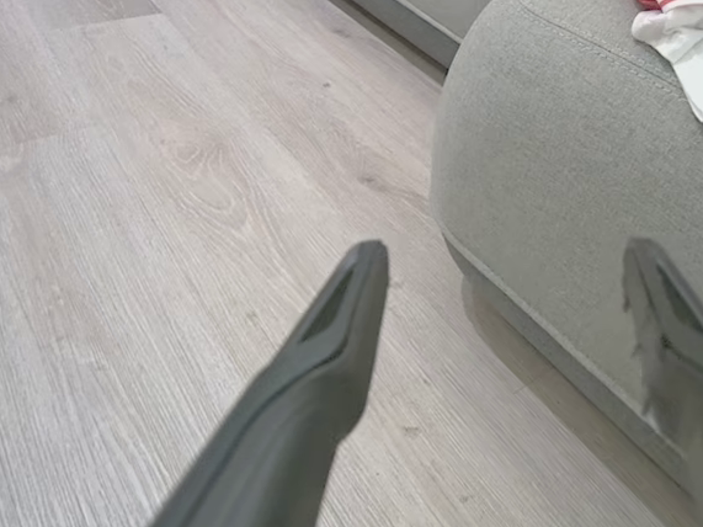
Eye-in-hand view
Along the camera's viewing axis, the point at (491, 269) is 0.501 m out.
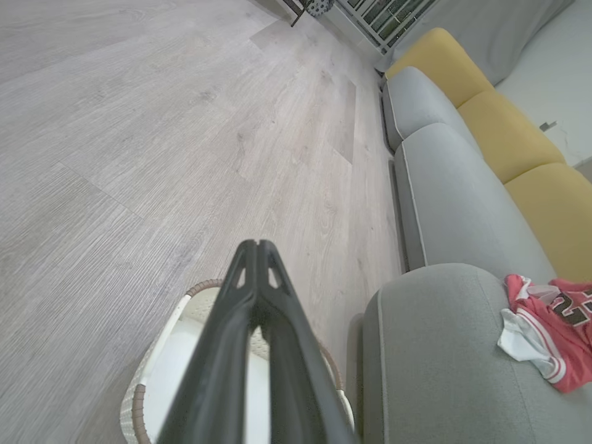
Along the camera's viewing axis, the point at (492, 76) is 3.141 m out.
